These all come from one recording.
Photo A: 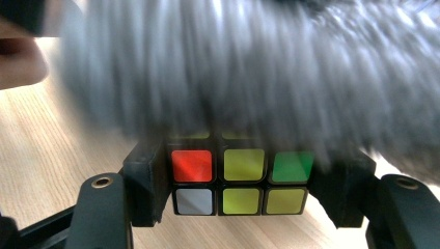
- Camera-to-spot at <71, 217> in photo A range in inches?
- 2.5 inches
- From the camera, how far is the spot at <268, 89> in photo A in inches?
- 2.4 inches
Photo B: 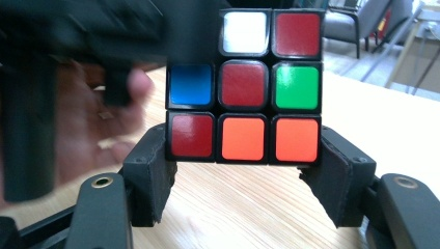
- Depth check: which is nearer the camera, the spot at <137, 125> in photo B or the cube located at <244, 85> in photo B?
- The cube located at <244, 85> in photo B
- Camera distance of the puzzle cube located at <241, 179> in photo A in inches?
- 3.5 inches
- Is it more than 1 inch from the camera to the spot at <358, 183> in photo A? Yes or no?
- Yes
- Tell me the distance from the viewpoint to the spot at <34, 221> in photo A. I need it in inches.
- 5.5 inches
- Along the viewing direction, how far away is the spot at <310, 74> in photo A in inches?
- 2.3 inches
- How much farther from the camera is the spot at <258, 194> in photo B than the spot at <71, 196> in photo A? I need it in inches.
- 2.9 inches
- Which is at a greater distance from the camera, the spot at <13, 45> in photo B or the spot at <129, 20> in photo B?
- The spot at <13, 45> in photo B
